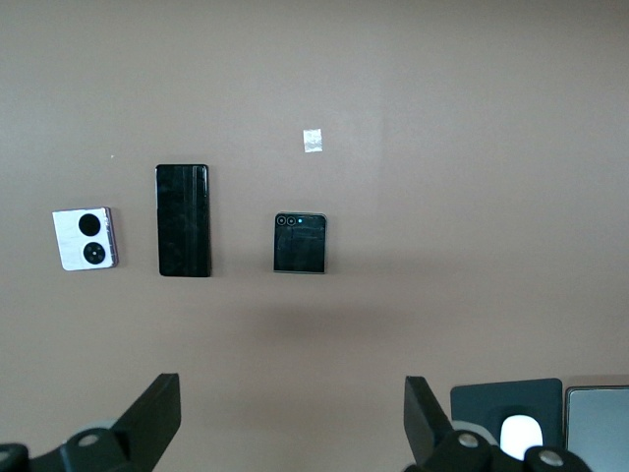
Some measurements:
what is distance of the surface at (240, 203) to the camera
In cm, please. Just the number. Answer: 52.9
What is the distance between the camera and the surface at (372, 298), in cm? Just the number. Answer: 54.2
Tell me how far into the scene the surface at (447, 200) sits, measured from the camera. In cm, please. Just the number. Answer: 51.9
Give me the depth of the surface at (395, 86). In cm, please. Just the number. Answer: 49.9
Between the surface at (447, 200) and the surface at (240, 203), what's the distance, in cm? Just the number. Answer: 28.5
